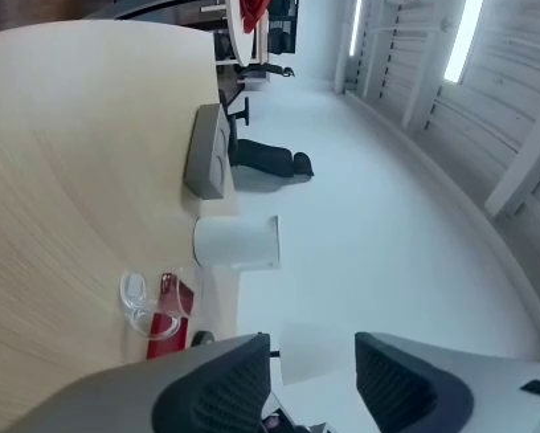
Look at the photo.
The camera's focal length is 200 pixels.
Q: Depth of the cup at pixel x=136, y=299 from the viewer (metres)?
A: About 0.288 metres
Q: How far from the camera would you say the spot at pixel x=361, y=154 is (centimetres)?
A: About 209.1 centimetres
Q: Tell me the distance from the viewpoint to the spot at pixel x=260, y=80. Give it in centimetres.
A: About 463.1 centimetres
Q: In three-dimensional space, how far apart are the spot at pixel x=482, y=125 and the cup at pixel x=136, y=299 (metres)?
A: About 2.888 metres
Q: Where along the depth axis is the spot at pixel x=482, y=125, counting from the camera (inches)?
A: About 52.1 inches
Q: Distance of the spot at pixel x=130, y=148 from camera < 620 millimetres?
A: Yes
